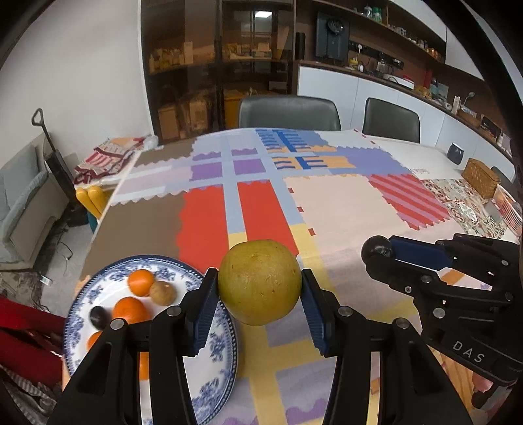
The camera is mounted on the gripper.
Q: From the camera's point of view, is the large yellow pear or the blue-and-white plate farther away? Return JSON.
A: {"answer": "blue-and-white plate"}
Q: Compared to 7 centimetres, is the large yellow pear wider? Return JSON.
A: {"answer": false}
